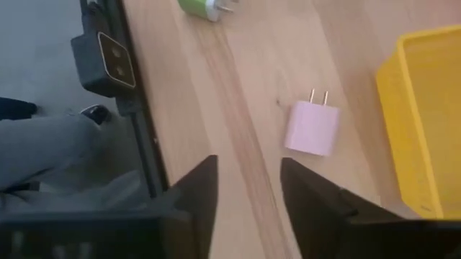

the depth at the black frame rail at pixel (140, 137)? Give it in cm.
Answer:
23.3 centimeters
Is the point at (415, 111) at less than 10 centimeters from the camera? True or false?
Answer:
false
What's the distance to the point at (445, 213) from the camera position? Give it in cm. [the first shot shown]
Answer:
20.9 centimeters
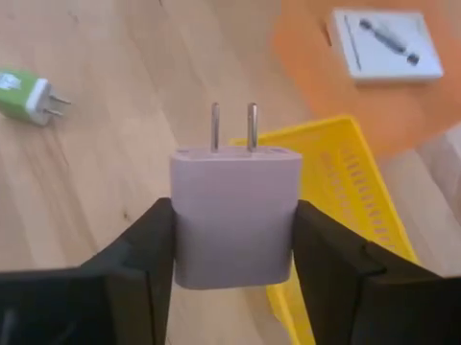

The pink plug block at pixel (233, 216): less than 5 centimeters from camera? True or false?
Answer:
false
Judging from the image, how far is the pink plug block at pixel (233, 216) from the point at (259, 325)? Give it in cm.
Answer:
19.2 centimeters
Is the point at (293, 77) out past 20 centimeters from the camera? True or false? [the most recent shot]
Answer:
true
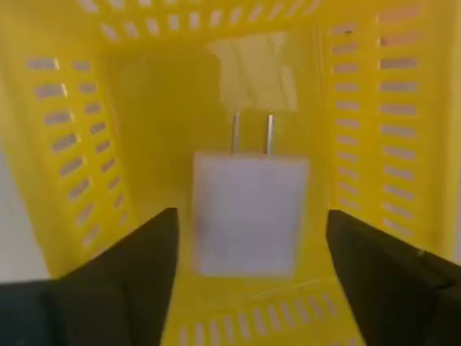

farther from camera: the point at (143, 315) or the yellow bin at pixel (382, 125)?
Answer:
the yellow bin at pixel (382, 125)
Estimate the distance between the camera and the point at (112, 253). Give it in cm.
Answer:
6.8 centimeters
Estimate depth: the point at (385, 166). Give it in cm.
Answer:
11.5 centimeters
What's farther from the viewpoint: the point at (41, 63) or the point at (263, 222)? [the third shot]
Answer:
the point at (263, 222)
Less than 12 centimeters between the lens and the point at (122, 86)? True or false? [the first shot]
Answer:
false
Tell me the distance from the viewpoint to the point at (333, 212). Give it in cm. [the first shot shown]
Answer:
6.1 centimeters
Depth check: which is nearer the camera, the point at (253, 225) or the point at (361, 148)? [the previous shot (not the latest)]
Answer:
the point at (253, 225)
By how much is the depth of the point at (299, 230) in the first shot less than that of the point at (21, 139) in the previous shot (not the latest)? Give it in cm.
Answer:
16.3 centimeters
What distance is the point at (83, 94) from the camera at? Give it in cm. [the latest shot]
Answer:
9.7 centimeters
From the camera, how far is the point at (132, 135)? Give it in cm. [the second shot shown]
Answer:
26.9 centimeters
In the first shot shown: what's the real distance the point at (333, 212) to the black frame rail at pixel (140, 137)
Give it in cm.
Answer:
20.7 centimeters
